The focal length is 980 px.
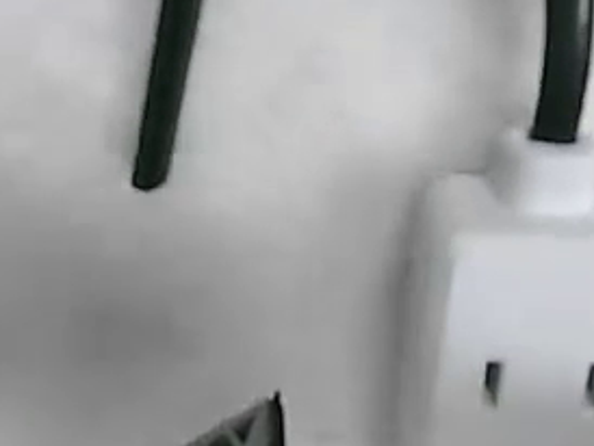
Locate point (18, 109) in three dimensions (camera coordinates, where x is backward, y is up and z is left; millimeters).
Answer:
(-119, 13, 33)

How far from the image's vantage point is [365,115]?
4.65 inches

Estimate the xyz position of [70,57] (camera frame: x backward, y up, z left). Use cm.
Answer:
(-11.6, 1.9, 2.6)

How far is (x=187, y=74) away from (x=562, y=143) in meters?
0.044

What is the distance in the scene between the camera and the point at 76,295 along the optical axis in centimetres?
13.1

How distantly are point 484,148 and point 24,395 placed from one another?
73mm

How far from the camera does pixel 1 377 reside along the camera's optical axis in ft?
0.453

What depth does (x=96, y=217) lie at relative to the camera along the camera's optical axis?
0.412 feet

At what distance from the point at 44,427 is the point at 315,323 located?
1.69 inches

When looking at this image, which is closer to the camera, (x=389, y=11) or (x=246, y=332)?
(x=389, y=11)

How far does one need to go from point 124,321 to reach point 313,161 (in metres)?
0.035

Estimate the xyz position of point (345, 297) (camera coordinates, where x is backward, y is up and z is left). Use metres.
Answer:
(-0.131, -0.010, -0.007)

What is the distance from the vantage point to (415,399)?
0.121 m

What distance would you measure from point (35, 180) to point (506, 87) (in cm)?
5.9

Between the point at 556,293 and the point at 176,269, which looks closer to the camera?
the point at 556,293

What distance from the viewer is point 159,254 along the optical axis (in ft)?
0.420

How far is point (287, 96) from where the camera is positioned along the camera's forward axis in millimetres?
117

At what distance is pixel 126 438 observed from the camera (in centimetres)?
14.3

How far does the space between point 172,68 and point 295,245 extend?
2.8cm

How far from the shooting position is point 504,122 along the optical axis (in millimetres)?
118

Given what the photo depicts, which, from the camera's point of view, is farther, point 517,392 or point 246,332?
point 246,332
